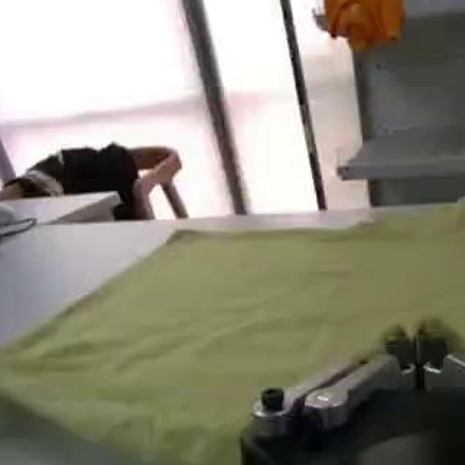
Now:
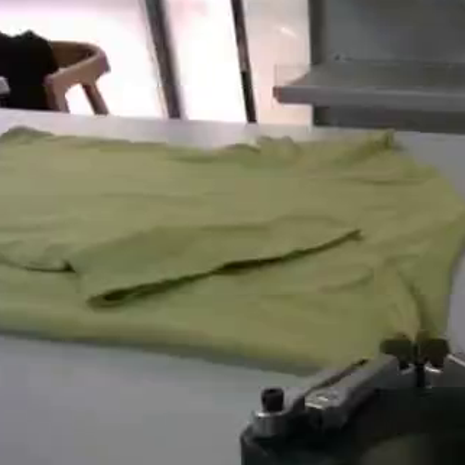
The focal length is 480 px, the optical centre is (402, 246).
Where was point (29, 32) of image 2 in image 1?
[112, 144]
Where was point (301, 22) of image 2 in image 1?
[350, 104]
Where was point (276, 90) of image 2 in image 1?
[341, 169]
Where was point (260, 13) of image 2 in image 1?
[310, 100]
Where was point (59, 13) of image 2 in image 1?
[135, 124]
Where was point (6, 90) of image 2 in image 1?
[119, 202]
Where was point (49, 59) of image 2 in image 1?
[132, 166]
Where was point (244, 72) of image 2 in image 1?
[312, 154]
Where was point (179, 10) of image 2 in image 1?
[237, 107]
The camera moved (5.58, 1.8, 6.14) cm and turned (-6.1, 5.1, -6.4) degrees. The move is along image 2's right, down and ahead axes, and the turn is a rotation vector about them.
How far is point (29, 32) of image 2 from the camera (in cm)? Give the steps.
Match in image 1: (112, 144)
Lens distortion: too large to triangulate
Depth ≈ 163.5 cm
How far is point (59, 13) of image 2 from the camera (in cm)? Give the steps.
Match in image 1: (135, 124)
Lens distortion: too large to triangulate
Depth ≈ 178.9 cm
